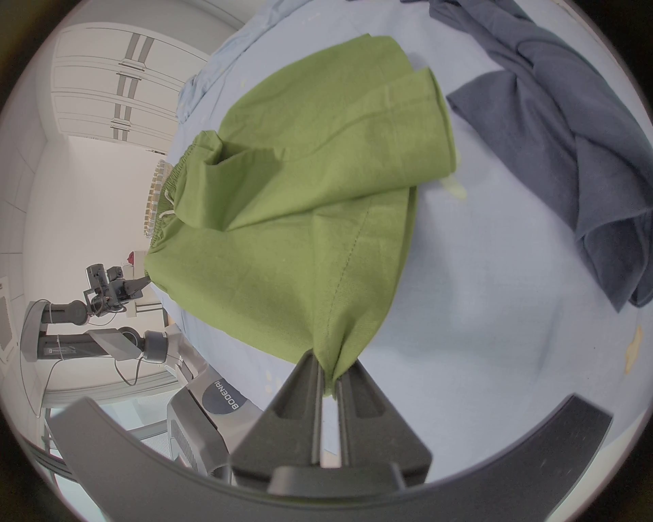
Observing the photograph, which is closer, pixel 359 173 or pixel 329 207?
pixel 359 173

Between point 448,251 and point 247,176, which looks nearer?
point 448,251

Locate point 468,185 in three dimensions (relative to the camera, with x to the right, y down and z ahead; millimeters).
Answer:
(82, -44, 79)

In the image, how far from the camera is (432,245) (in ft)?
0.299

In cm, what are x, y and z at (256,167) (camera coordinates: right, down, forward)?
(-7.1, -9.5, 15.8)

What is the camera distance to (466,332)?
7.8cm

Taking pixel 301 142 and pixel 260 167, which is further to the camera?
pixel 260 167

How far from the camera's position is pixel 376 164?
0.081 meters

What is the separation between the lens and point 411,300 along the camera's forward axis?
0.317ft

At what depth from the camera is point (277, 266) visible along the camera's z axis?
0.142m

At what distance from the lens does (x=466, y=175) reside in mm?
79

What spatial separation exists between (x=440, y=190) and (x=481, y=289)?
0.061m

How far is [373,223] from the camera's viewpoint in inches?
3.67

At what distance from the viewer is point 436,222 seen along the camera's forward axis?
0.090 meters

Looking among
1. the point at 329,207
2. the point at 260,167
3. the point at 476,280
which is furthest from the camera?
the point at 260,167

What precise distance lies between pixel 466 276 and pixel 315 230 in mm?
94

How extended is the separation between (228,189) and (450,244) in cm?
20.1

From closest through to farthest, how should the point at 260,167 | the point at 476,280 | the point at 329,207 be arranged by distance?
the point at 476,280 < the point at 329,207 < the point at 260,167

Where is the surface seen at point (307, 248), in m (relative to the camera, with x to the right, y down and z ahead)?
(-0.014, -0.010, 0.129)

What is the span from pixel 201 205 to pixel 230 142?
8.6 cm

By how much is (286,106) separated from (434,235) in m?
0.167

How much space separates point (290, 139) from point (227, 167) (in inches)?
2.94

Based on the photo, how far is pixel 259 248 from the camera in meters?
0.156
